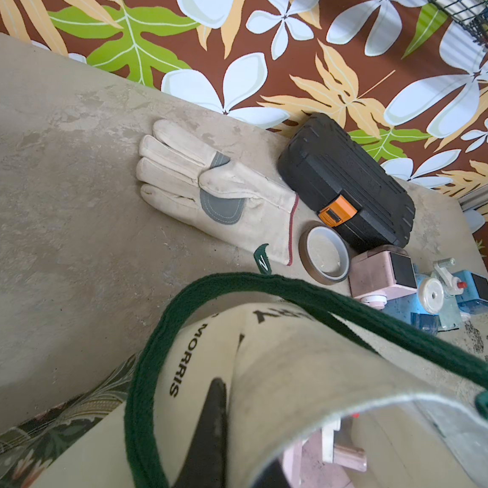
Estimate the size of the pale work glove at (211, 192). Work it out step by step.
Actual span ≈ 24.3 cm
Edge pixels: (139, 150), (290, 238)
Apparent span = √((290 - 139)² + (238 - 150)²) = 175 px
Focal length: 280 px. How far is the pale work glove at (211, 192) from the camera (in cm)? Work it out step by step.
Depth = focal length × actual span / apparent span = 280 × 24.3 / 175 = 38.9 cm
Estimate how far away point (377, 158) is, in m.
0.631
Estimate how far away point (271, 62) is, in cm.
43.2
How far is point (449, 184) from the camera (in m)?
0.730
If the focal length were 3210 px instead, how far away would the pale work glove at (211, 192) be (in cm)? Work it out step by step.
Depth = focal length × actual span / apparent span = 3210 × 24.3 / 175 = 445.7 cm
